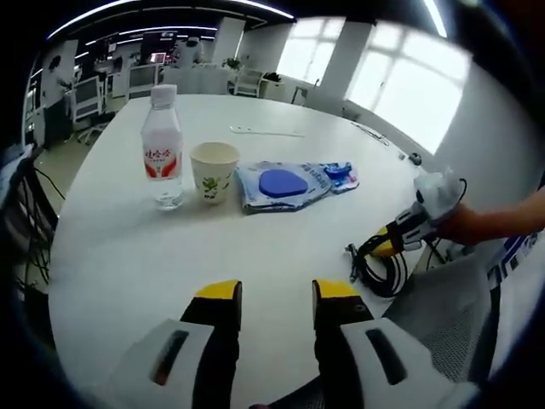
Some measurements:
> Please tell me the depth of the point at <404, 258> as seen from the camera. Give it in cm. A rough figure will do. Leave out the unit.
31
> Can you tell me whether the point at <211, 166> or the point at <375, 128> is closer to the camera?
point at <211, 166>
> Judging by depth only, is the point at <309, 118> nearer to the viewer than the point at <315, 63>? (Y/N)
Y
> Could you estimate how far the point at <254, 169> is from the camera (cm)? A rough figure will do. Leave out the unit.
36
